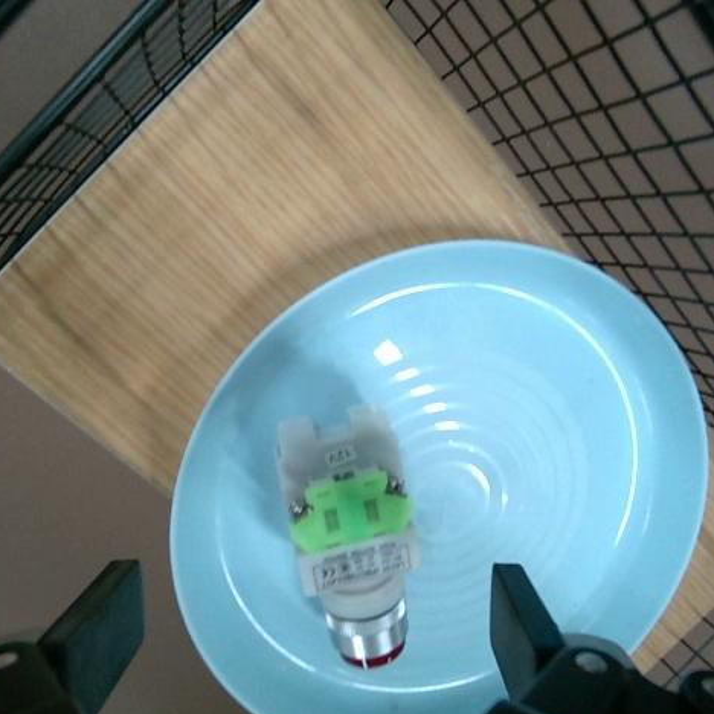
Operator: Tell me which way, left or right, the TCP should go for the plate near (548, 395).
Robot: right
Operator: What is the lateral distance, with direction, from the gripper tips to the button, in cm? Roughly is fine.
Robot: 1 right
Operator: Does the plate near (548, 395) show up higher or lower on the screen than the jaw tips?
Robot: higher
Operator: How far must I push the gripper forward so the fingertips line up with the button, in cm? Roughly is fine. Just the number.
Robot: 1
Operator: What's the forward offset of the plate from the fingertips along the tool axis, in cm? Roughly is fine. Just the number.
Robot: 5
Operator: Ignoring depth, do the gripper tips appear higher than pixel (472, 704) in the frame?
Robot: yes
